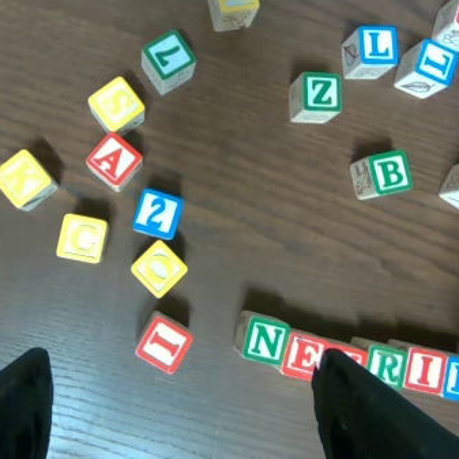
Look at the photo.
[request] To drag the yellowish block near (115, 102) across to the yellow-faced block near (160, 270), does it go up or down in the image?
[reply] Down.
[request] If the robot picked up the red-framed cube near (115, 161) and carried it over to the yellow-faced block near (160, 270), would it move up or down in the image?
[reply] Down.
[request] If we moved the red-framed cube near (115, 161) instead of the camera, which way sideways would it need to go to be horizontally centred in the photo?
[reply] Right.
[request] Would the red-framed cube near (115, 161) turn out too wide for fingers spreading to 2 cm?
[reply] Yes.
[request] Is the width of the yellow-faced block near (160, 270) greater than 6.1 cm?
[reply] No.
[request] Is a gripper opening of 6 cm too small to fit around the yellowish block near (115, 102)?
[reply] No.
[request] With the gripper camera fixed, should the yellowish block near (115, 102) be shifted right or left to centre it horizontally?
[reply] Right.
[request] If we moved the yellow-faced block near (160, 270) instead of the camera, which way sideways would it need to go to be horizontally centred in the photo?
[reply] Right.
